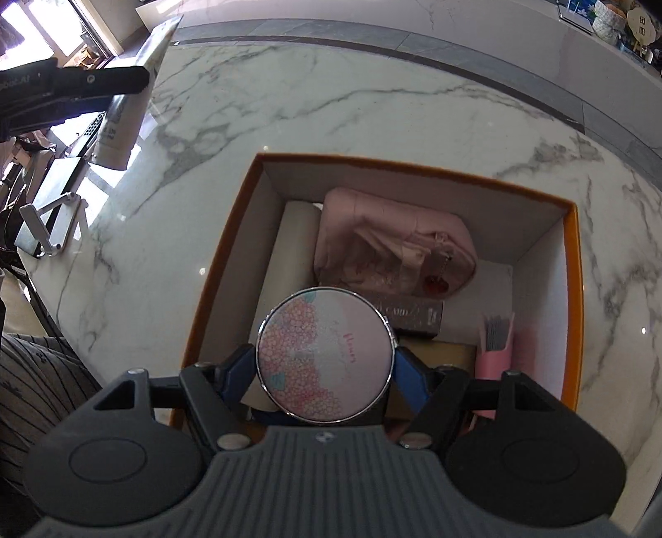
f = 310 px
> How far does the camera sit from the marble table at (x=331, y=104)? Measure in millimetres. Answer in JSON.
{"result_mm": 349}
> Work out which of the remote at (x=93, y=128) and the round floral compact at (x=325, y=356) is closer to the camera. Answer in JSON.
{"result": "round floral compact"}
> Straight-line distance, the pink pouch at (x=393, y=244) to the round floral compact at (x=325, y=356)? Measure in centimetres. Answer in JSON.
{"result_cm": 11.2}
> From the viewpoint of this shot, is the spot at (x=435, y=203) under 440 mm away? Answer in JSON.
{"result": true}
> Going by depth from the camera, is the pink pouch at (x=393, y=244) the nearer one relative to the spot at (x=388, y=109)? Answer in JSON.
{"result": true}
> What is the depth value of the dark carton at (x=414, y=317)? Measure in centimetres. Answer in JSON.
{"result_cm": 21.0}
